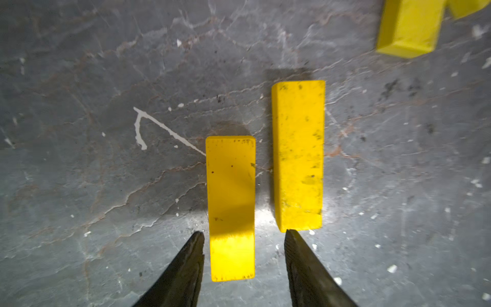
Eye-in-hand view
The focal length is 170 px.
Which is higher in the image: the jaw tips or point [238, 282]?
The jaw tips are higher in the image.

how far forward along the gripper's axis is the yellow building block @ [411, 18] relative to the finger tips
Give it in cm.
6.1 centimeters or so.

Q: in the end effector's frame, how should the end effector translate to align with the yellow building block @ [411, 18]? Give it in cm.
10.0 centimeters right and 10.6 centimeters up.

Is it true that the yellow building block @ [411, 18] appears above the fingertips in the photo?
Yes.

